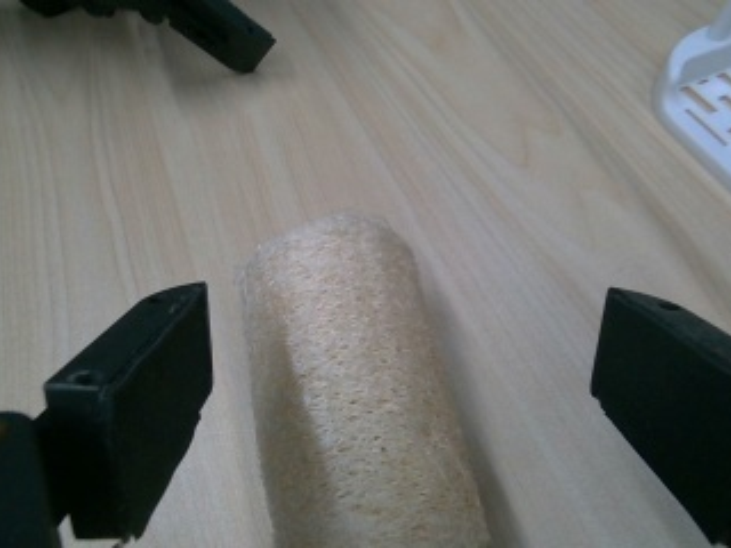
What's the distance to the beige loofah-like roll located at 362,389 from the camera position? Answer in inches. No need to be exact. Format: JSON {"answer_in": 4}
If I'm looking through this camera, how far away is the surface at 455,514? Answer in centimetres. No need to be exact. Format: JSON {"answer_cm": 10}
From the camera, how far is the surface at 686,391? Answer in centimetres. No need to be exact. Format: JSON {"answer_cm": 7}
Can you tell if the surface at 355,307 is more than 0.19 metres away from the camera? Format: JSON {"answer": false}
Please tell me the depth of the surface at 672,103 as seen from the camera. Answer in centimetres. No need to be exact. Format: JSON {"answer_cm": 20}
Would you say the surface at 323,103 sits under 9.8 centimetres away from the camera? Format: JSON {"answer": false}
